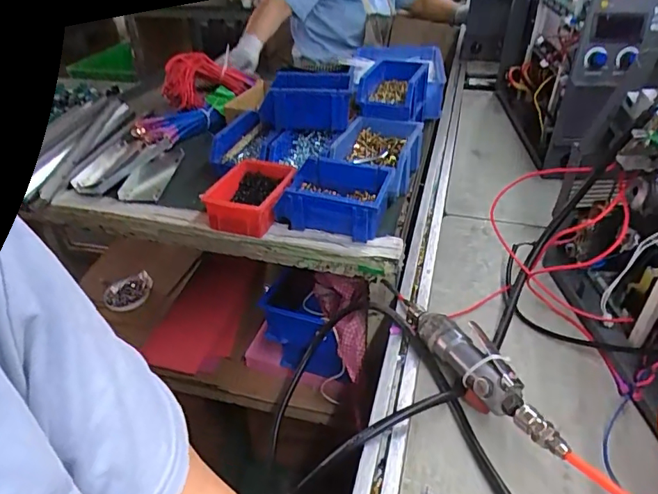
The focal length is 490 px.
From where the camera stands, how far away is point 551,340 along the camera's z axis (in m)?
0.60

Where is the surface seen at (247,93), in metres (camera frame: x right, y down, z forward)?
(-0.182, -0.345, 1.111)

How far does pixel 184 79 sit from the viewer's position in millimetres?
1084

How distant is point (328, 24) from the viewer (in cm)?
155.8

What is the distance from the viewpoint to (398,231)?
0.74 m

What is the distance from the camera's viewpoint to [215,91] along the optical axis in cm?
103.7

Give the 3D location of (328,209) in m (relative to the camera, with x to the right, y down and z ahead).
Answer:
(-0.001, -0.054, 0.711)

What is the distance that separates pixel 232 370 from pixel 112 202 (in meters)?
0.42

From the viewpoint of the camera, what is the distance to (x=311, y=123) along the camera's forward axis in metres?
0.86

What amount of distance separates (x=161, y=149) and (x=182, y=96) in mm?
194

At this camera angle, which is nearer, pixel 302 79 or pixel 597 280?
pixel 597 280

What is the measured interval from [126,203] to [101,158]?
22.3cm

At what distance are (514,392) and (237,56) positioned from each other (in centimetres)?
118.0

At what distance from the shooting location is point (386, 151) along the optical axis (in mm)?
862

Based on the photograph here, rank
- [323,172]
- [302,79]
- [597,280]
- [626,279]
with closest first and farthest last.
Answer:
[626,279], [597,280], [323,172], [302,79]

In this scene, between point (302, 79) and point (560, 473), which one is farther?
point (302, 79)

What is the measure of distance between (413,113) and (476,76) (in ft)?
1.86

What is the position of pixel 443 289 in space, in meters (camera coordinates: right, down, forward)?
(0.153, 0.056, 0.663)

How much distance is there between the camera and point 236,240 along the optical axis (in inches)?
28.55

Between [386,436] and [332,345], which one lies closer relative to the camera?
[386,436]

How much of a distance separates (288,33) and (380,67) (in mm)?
705

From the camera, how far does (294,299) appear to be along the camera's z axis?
111.3cm

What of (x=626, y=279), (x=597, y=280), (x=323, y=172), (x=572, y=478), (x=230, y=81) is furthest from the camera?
(x=230, y=81)
